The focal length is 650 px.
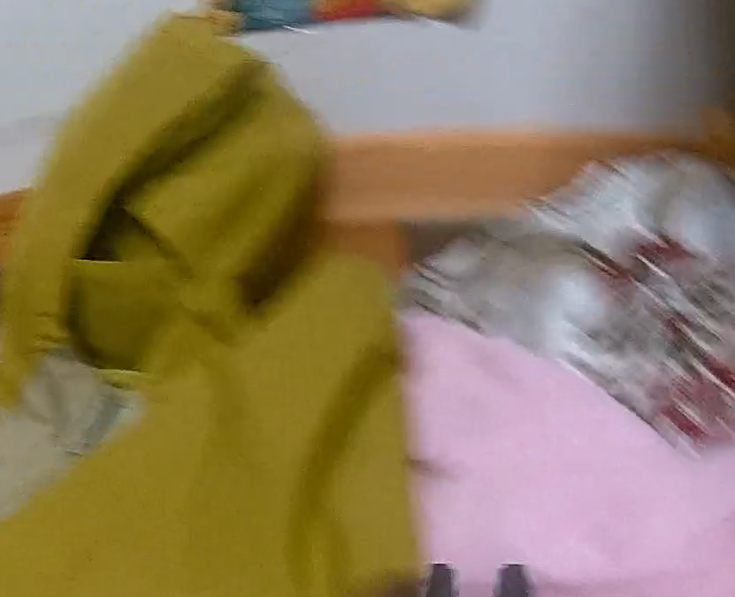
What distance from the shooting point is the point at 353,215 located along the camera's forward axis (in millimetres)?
435

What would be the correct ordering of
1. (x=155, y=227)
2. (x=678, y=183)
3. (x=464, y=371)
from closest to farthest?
(x=464, y=371) → (x=678, y=183) → (x=155, y=227)

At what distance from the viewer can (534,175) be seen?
0.41 meters

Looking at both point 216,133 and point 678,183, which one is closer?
point 678,183

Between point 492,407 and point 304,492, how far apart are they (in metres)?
0.07

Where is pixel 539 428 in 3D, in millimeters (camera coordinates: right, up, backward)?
(57, -43, -210)

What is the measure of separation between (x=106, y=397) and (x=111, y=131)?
0.18m

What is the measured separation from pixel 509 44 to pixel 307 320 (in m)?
0.30

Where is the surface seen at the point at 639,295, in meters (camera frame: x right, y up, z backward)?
(0.107, 0.003, -0.247)

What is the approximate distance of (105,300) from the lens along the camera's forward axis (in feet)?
1.28

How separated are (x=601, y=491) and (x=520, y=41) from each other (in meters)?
0.38

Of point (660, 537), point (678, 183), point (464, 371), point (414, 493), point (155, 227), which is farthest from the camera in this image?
point (155, 227)

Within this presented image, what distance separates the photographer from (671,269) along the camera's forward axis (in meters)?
0.25

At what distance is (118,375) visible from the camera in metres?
0.41

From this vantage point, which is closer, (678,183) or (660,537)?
(660,537)

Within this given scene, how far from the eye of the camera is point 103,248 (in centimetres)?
40.6

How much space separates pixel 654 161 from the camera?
30.2 centimetres

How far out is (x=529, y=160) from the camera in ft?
1.35

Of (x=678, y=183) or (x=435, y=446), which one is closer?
(x=435, y=446)

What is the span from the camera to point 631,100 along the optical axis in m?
0.46

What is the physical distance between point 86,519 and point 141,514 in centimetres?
2.5

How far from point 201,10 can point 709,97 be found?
398 mm

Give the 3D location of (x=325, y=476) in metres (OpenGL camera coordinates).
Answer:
(-0.015, -0.060, -0.221)
